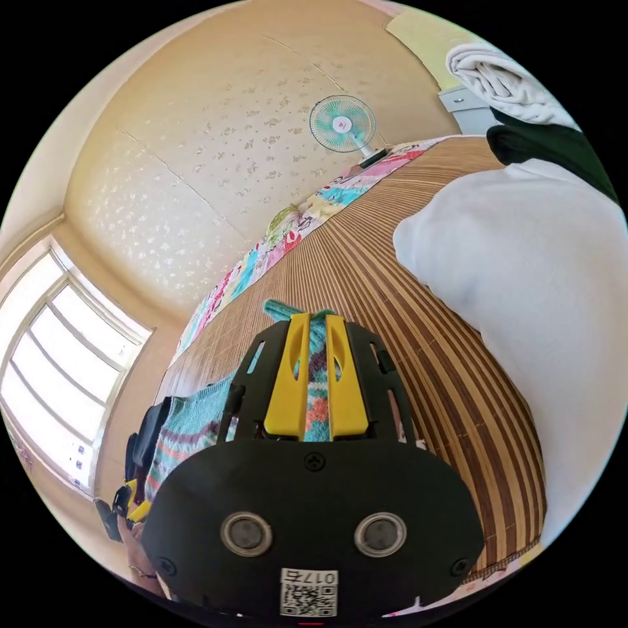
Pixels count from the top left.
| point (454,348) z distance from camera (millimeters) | 151 |
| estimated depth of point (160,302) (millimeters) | 1699 |
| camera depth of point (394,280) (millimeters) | 257 |
